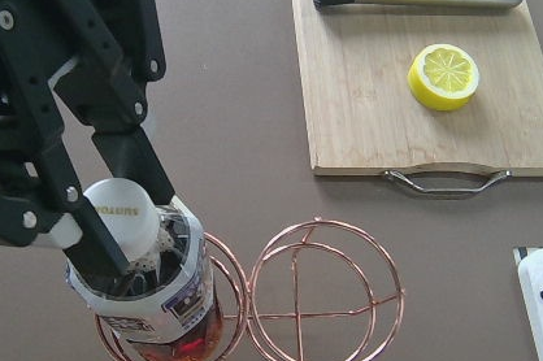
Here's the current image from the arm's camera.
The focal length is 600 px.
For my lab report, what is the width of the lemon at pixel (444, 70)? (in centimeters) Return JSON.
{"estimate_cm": 5.9}

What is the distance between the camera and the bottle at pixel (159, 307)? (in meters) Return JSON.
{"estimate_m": 0.270}

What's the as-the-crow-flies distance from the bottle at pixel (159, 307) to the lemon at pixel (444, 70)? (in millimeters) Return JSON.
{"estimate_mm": 394}

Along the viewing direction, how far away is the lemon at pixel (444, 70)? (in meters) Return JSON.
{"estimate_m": 0.544}

